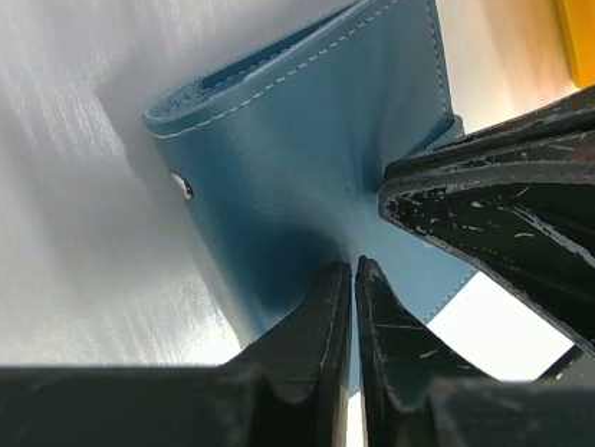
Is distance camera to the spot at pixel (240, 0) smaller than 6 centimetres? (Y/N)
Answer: N
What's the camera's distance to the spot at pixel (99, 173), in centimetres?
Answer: roughly 11.8 centimetres
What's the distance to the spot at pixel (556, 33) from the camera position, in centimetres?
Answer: roughly 19.7 centimetres
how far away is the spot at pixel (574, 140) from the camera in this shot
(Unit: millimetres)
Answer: roughly 101 millimetres
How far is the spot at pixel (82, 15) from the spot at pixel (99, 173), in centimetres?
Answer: roughly 3.1 centimetres
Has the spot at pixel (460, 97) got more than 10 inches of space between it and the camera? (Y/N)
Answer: N
